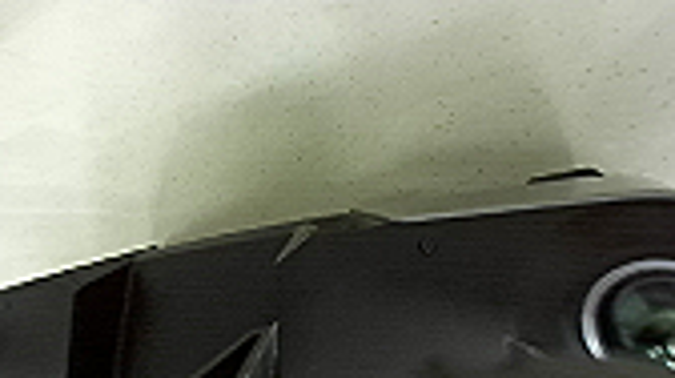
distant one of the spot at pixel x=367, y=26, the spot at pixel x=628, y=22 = spot at pixel x=367, y=26
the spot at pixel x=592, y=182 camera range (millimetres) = 219
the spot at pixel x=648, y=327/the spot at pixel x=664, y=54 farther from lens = spot at pixel x=664, y=54
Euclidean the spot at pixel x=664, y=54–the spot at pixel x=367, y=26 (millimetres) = 346
